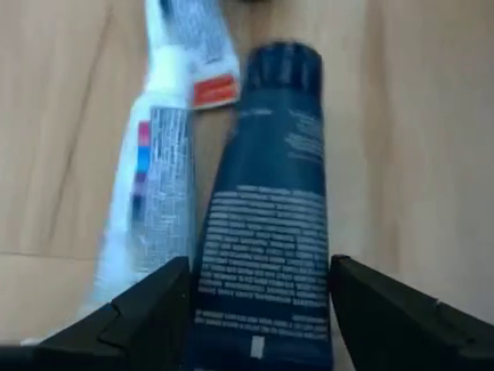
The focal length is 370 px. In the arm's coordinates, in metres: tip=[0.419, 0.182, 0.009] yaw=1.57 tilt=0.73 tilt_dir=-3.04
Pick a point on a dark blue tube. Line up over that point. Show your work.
Dark blue tube: pixel (268, 228)
Going straight down, the gripper lands at: (258, 271)
Gap right in the picture ≈ 0.003 m
Gap up in the picture ≈ 0.009 m
Picture right, in the arm's axes = (cos(yaw), sin(yaw)) = (cos(1.57), sin(1.57)) = (0.001, 1.000)
Picture up, in the arm's axes = (-sin(yaw), cos(yaw)) = (-1.000, 0.001)
Move = gap right × picture right + gap up × picture up = 0.003 × (0.001, 1.000) + 0.009 × (-1.000, 0.001) = (-0.009, 0.003) m
Goal = tip + move = (0.419, 0.182) + (-0.009, 0.003) = (0.410, 0.185) m
Distance to move = √((-0.009)² + 0.003²) = 0.009 m
Lined up before the move (within 0.02 m)? 0.009 < 0.02, so yes
